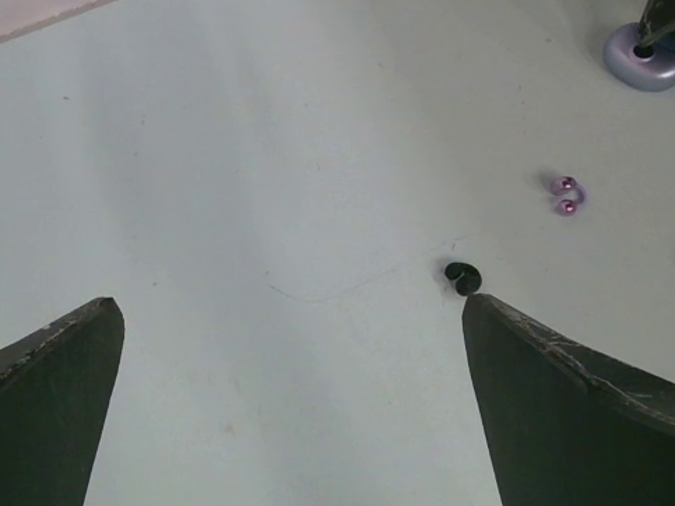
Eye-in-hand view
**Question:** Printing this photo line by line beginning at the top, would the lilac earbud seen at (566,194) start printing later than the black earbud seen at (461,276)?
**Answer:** No

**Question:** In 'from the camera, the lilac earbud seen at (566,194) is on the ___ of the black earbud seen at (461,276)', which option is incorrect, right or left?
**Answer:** Left

